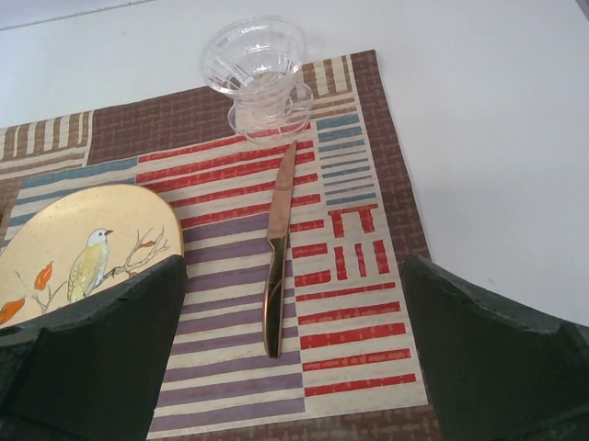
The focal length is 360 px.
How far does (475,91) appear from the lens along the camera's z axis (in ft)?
1.225

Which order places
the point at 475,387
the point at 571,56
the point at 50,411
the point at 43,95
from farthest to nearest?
the point at 43,95, the point at 571,56, the point at 475,387, the point at 50,411

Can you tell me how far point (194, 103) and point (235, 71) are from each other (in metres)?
0.084

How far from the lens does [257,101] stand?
354mm

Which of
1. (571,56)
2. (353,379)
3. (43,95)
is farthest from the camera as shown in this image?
(43,95)

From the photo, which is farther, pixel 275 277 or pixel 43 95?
pixel 43 95

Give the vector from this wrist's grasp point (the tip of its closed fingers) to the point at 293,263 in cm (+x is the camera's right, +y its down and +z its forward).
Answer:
(-0.2, 2.1, 17.2)

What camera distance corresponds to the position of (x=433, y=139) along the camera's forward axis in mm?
356

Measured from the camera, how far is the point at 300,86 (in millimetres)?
413

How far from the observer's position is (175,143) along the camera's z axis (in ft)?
1.349

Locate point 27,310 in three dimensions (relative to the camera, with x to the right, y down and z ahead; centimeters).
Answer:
(-25.3, 8.5, 33.3)

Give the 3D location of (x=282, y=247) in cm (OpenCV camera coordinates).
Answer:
(-1.3, 2.5, 32.7)

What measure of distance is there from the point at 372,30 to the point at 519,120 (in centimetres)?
20.7

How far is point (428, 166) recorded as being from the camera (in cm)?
34.2

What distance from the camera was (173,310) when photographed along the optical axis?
133mm

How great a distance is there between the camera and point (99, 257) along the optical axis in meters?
0.348

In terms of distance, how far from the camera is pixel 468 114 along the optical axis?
0.361 meters

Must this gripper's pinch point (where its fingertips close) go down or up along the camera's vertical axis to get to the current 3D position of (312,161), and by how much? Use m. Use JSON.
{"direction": "up", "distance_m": 0.077}

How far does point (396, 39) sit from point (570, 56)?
181 millimetres

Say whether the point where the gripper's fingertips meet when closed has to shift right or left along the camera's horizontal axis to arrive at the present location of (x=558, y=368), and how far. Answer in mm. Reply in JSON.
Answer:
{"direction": "right", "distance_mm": 47}

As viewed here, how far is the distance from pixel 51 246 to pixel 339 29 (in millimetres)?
414

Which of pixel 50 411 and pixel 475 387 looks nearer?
pixel 50 411

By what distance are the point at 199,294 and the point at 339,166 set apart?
180 mm

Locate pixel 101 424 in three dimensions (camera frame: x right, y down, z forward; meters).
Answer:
(-0.046, 0.048, 0.084)

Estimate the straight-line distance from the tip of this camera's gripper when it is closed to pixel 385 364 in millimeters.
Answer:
169

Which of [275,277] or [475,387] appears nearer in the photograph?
[475,387]

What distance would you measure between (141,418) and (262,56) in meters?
0.354
